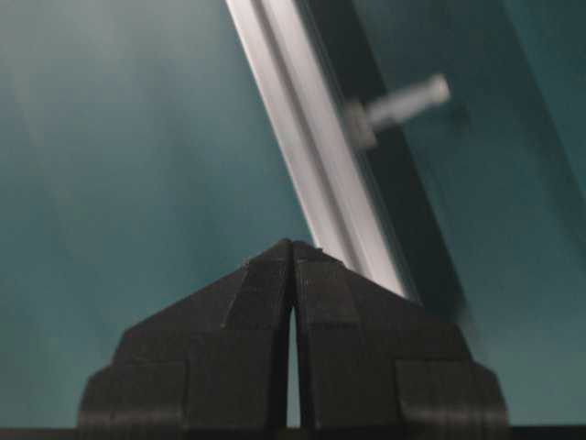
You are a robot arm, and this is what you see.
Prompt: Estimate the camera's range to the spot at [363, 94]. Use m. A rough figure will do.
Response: roughly 0.31 meters

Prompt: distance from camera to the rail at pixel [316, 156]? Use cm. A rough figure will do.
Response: roughly 26 centimeters

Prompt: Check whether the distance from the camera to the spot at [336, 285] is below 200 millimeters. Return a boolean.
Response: true

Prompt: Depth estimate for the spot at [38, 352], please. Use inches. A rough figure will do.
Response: roughly 14 inches

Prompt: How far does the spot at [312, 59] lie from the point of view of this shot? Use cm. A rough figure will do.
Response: roughly 26 centimeters

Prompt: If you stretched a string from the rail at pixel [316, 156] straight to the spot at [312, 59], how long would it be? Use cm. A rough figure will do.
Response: roughly 4 centimeters

